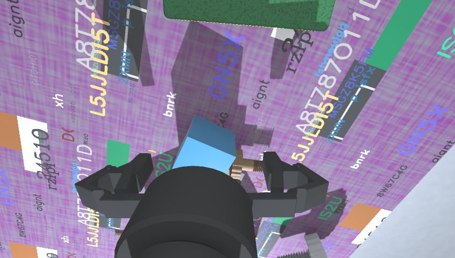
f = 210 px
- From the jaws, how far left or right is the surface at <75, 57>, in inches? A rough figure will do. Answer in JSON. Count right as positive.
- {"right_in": -4}
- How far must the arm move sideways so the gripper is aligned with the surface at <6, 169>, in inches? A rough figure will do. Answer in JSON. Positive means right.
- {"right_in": -9}
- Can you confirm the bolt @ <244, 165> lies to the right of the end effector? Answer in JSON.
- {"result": true}
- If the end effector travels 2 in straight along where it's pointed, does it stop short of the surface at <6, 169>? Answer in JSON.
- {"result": false}
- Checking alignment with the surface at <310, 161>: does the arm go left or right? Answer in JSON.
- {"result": "right"}
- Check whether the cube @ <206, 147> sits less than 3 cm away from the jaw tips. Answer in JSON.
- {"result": true}
